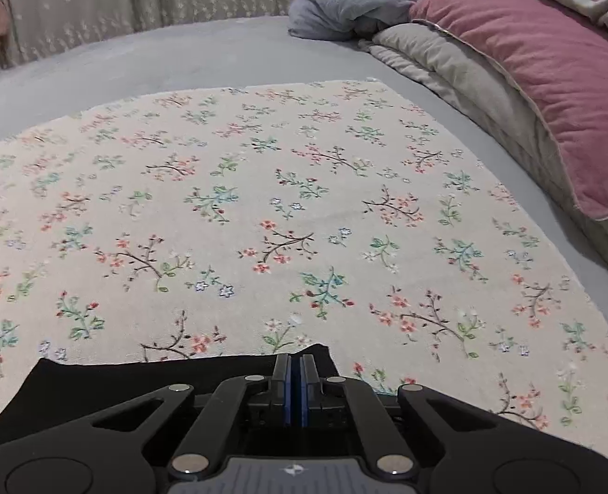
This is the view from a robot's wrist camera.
> Between the spot at column 437, row 98 and the spot at column 324, row 223, what's closest to the camera?
the spot at column 324, row 223
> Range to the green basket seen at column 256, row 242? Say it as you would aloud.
no green basket in this image
> Estimate, in the real 3D scene, the distance from the floral cloth seen at column 258, row 206 to the spot at column 221, row 295. Say it as you would aloud.
four inches
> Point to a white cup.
no white cup in view
> Where in the image can you see a grey bed?
column 165, row 62
> I want to know how far the spot at column 269, row 12 is from the spot at column 146, row 14. Say it as you would aloud.
twenty-nine inches
